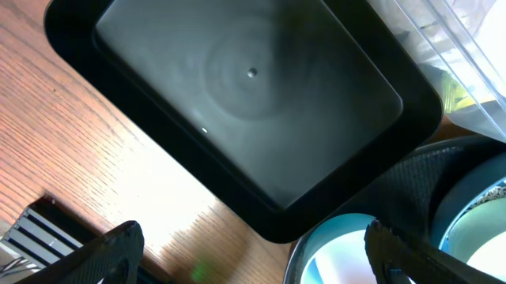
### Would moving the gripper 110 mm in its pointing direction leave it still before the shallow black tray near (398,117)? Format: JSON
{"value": true}

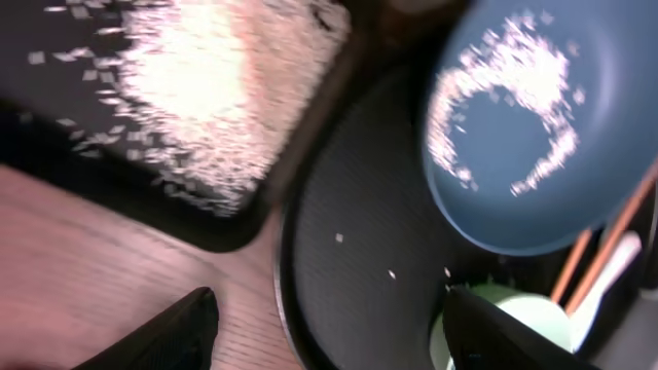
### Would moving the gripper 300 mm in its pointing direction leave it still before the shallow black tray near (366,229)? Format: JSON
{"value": false}

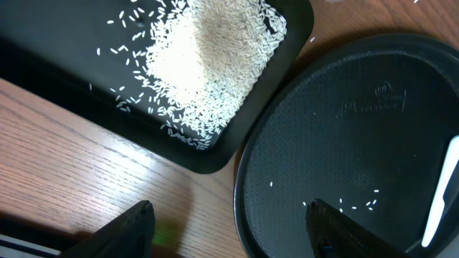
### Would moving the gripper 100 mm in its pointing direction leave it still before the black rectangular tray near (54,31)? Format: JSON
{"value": true}

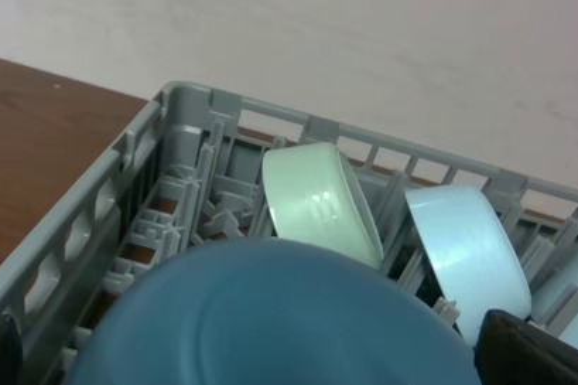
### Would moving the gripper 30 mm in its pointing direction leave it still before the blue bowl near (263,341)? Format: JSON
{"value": true}

